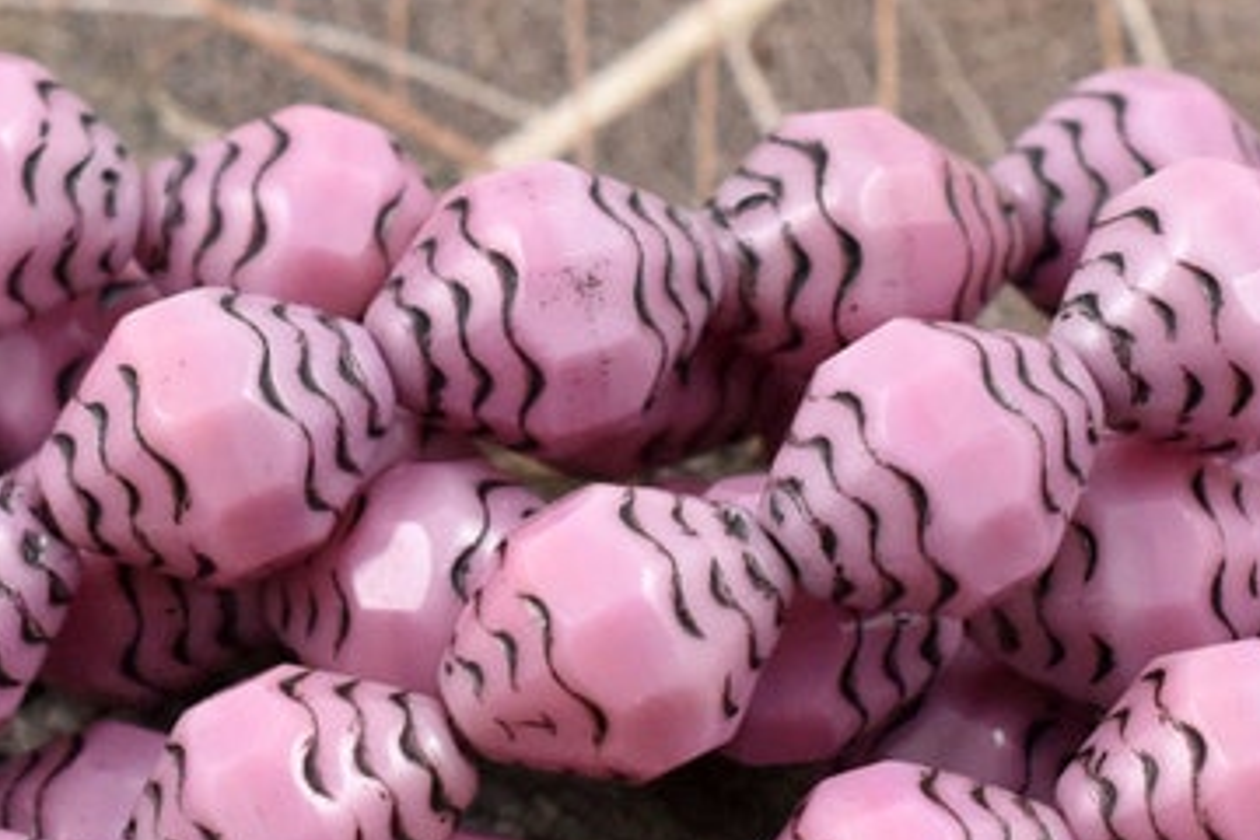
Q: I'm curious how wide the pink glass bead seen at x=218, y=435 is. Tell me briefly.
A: I'd estimate 1.1cm.
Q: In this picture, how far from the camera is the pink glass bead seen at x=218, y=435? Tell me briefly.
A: Approximately 15.2cm.
